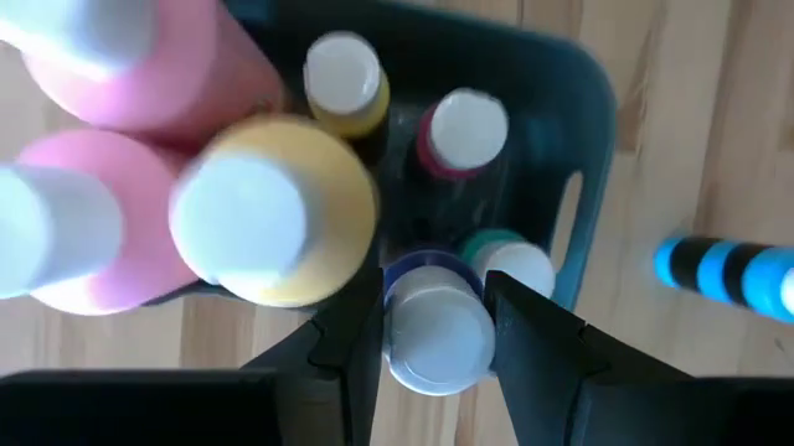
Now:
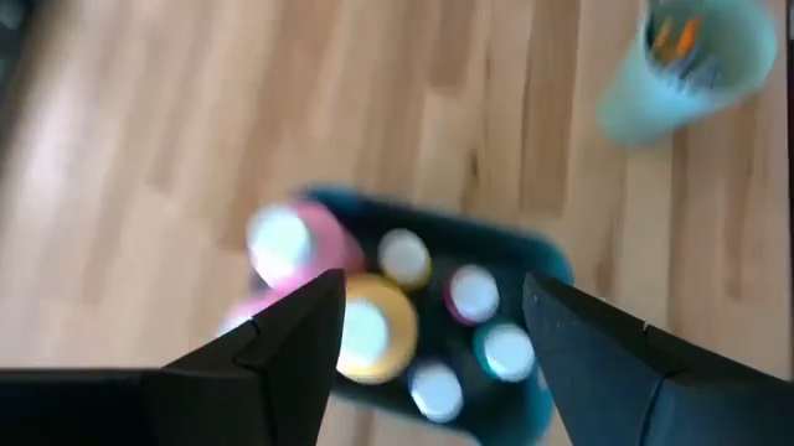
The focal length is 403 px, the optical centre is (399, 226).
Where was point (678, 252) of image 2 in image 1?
[725, 94]
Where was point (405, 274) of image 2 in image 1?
[347, 109]
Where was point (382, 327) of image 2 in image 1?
[288, 176]
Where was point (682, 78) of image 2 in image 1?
out of view
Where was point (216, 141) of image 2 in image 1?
out of view
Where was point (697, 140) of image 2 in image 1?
out of view
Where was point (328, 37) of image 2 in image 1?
out of view
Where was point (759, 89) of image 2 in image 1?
out of view
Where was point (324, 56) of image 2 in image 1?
out of view
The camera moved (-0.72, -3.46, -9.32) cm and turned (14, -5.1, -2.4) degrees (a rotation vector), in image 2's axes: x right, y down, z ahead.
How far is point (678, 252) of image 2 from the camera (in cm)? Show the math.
Match in image 1: (725, 94)
Lens distortion: small
With the camera's turn undone = (725, 94) rotated by (-14, 5.1, 2.4) degrees = (775, 205)
Disparity in x = 775 - 678 = 97 px
Pixels from centre = 775 - 399 = 376 px
Depth = (focal length * move right - pixels from centre * move ahead) / disparity = (403 * (-0.72) - 376 * (-9.32)) / 97 = (-290.16 - (-3504.32)) / 97 = 3214.16 / 97 = 33.1 cm
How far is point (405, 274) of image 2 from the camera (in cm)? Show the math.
Match in image 1: (347, 109)
Lens distortion: small
With the camera's turn undone = (347, 109) rotated by (-14, 5.1, 2.4) degrees = (387, 210)
Disparity in y = 210 - 274 = -64 px
Pixels from centre = 210 - 226 = -16 px
Depth = (focal length * move down - pixels from centre * move ahead) / disparity = (403 * (-3.46) - (-16) * (-9.32)) / (-64) = (-1394.38 - 149.12) / (-64) = -1543.5 / (-64) = 24.1 cm
